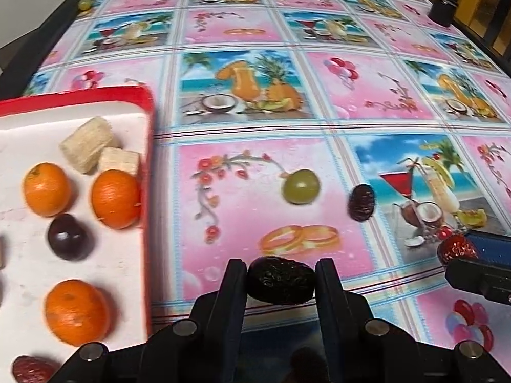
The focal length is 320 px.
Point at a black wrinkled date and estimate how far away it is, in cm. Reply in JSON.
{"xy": [279, 280], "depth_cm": 11.3}
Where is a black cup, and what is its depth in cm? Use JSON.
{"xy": [443, 8], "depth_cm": 54.5}
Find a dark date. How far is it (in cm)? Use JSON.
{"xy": [361, 201], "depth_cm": 21.5}
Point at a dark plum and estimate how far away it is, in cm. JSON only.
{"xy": [66, 236], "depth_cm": 15.4}
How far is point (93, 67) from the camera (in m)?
0.304
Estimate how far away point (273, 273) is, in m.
0.114
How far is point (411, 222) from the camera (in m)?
0.228
